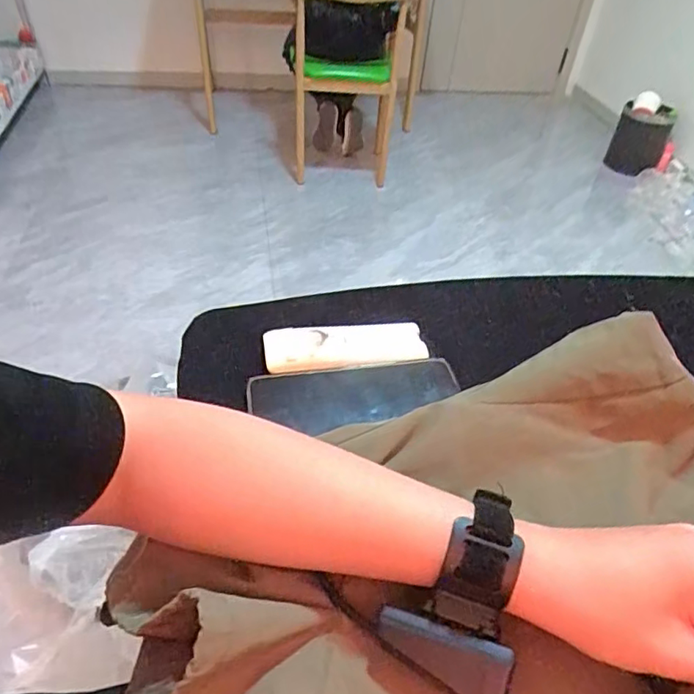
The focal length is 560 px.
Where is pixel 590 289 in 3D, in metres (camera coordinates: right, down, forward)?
(0.246, -0.058, 0.568)

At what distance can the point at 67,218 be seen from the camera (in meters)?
1.724

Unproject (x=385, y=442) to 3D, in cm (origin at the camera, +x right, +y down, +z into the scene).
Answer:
(2.6, 6.5, 38.4)

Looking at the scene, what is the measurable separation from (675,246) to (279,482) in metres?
2.263

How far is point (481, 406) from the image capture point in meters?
0.393

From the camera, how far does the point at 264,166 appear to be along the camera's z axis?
2.234m

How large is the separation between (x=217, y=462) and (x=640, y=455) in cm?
28.7

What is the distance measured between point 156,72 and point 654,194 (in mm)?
2117

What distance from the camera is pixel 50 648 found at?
2.754 feet

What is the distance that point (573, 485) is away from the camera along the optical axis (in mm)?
390

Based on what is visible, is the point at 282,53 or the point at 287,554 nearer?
the point at 287,554

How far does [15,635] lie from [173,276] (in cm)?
97.9

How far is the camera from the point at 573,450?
391 millimetres

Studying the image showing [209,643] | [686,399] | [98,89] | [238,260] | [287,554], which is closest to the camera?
[209,643]

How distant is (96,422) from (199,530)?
82 mm

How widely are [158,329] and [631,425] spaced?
4.508 feet

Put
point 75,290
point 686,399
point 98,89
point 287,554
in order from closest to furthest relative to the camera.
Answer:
point 287,554
point 686,399
point 75,290
point 98,89

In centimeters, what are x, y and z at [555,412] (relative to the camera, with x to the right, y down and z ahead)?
(14.5, 4.6, 39.2)

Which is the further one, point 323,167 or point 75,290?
point 323,167

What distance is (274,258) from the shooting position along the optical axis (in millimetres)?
1737

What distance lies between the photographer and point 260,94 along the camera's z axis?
2.501 metres

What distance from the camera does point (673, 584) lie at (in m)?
0.258

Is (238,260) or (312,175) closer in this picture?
(238,260)
